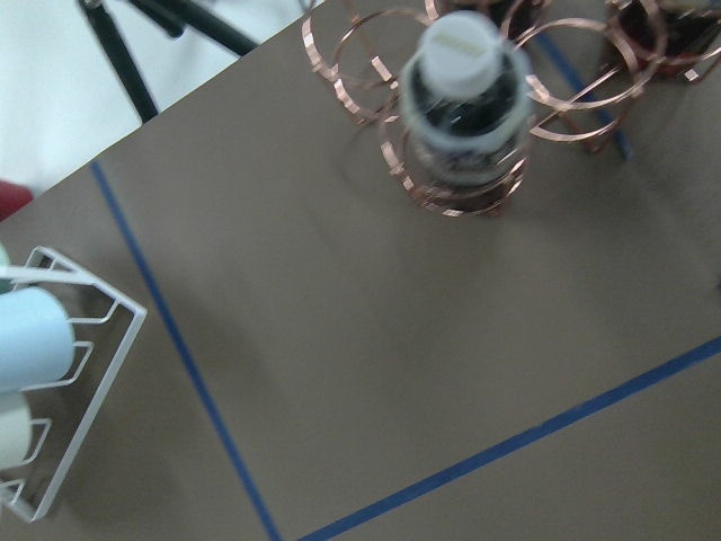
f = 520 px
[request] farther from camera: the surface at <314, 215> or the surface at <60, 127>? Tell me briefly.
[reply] The more distant is the surface at <60, 127>.
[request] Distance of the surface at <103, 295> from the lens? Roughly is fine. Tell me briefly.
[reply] I'd estimate 465 mm.
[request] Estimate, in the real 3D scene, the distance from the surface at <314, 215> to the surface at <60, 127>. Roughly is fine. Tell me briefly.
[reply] That's roughly 887 mm.
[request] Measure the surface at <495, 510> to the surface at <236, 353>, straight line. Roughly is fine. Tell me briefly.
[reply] It's about 239 mm.
